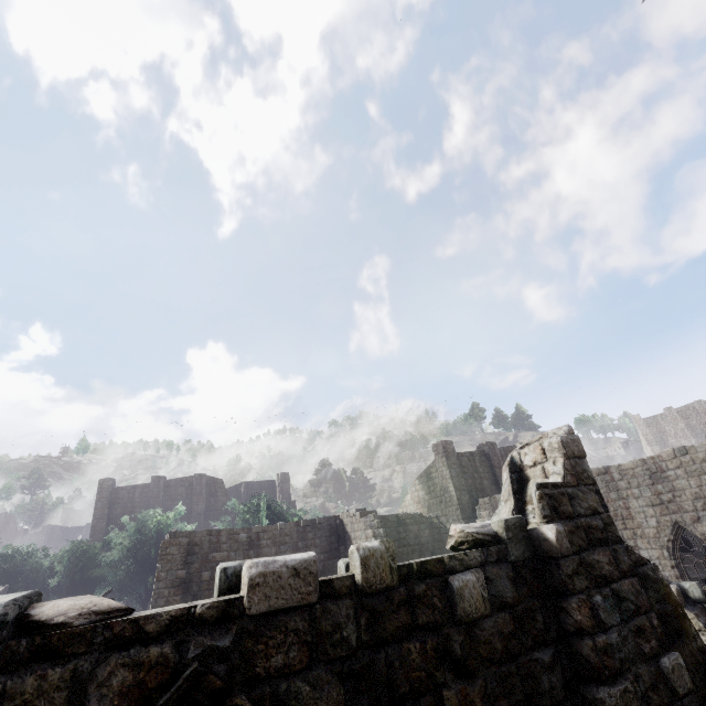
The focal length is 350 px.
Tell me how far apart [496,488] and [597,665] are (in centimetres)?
2906

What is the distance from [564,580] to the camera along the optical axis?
3941 millimetres

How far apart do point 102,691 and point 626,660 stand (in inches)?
189

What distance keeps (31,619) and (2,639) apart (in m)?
0.24

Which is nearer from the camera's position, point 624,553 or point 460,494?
point 624,553

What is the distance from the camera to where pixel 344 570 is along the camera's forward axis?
3.73 m

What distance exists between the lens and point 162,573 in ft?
57.7

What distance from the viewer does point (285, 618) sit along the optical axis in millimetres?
2873

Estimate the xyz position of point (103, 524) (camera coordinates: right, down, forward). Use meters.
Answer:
(-25.33, 17.39, 35.78)

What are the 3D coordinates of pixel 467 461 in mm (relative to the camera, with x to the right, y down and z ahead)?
(9622, 9157, 29750)

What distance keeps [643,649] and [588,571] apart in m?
0.88

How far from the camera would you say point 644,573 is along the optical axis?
486cm

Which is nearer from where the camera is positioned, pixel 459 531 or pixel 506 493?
pixel 459 531

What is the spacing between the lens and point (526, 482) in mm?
5664

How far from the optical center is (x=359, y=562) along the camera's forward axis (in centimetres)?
327

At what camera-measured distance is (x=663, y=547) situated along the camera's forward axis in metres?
15.4

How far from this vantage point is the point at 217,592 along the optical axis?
125 inches

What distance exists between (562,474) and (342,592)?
3339 mm

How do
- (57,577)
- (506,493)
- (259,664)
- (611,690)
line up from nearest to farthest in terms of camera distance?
(259,664), (611,690), (506,493), (57,577)

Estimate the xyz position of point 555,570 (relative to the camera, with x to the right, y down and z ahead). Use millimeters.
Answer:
(2318, 2495, 4043)

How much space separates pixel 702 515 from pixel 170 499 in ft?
141

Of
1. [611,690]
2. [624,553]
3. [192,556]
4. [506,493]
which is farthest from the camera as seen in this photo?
[192,556]

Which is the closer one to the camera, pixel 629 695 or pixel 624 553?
pixel 629 695
